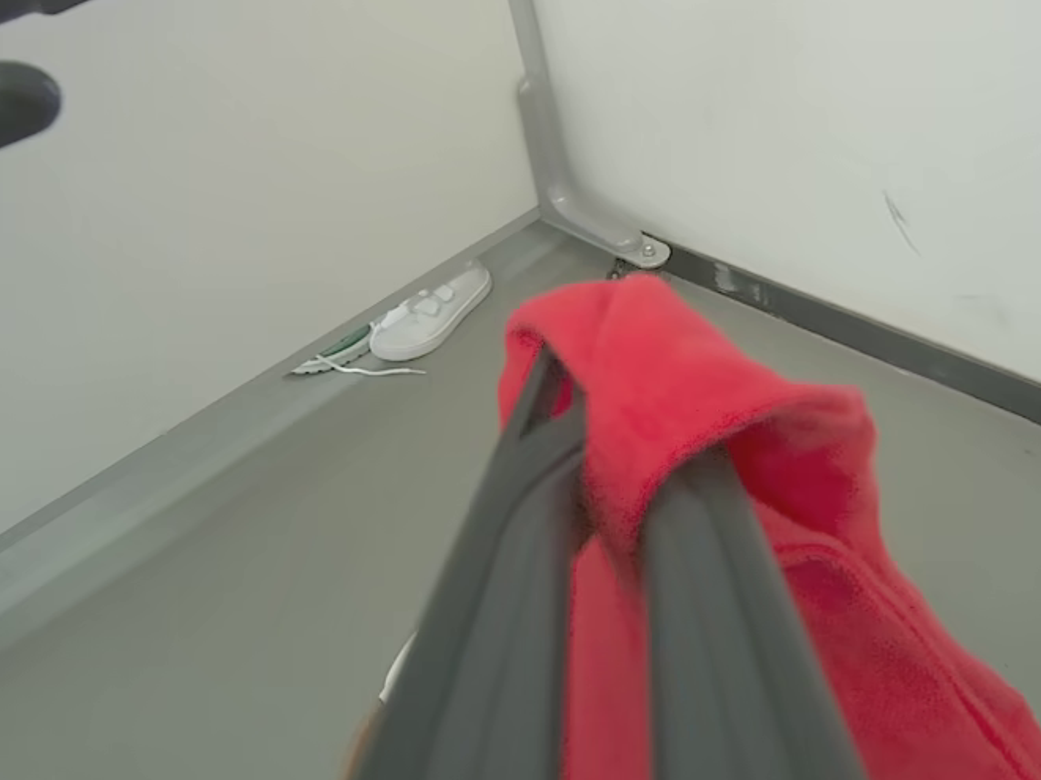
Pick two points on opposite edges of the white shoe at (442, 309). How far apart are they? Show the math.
True size ≈ 16.5 cm
Endpoints: (375, 354), (488, 279)
Size in pixels = √((488 − 375)² + (354 − 279)²) = 136 px
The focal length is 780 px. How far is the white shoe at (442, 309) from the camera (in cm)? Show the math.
Distance from the camera = focal length × true size / size in pixels = 780 × 16.5 / 136 = 94.6 cm
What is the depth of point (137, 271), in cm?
68.3
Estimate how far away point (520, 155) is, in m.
0.925
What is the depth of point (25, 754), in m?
0.610
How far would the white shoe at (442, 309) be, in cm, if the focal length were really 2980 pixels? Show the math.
Distance from the camera = focal length × true size / size in pixels = 2980 × 16.5 / 136 = 361.5 cm
